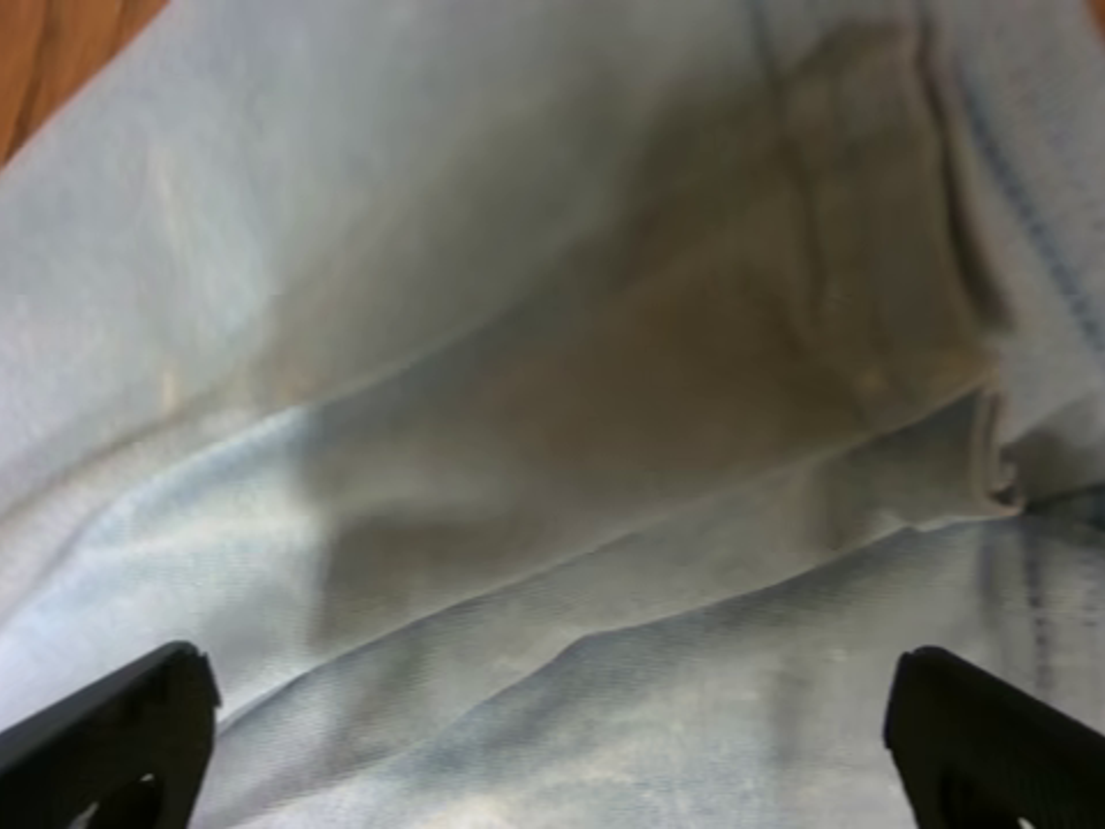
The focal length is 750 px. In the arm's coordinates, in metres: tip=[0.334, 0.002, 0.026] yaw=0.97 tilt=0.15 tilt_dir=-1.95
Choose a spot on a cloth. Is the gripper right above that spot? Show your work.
Cloth: pixel (461, 367)
Spot straight below the gripper: (582, 524)
Offset right in the image ≈ -0.020 m
Offset up in the image ≈ 0.027 m
Image right, in the arm's axes = (cos(yaw), sin(yaw)) = (cos(0.97), sin(0.97)) = (0.565, 0.825)
Image up, in the arm's axes = (-sin(yaw), cos(yaw)) = (-0.825, 0.565)
Move = offset right × image right + offset up × image up = -0.020 × (0.565, 0.825) + 0.027 × (-0.825, 0.565) = (-0.034, -0.001) m
Target = tip + move = (0.334, 0.002) + (-0.034, -0.001) = (0.300, 0.001) m
Length of the move = √((-0.034)² + (-0.001)²) = 0.034 m
Lined up (within 0.02 m)? 0.034 ≥ 0.02, so no
